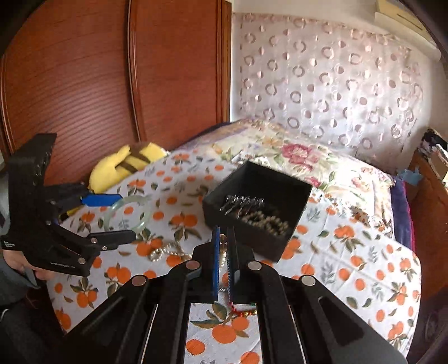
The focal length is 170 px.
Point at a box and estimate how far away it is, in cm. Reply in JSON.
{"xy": [282, 191], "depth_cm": 28.9}
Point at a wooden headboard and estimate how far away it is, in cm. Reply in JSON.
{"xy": [108, 75], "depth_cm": 54.6}
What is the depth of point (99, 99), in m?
0.578
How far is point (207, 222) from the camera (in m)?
0.260
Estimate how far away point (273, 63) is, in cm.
156.0
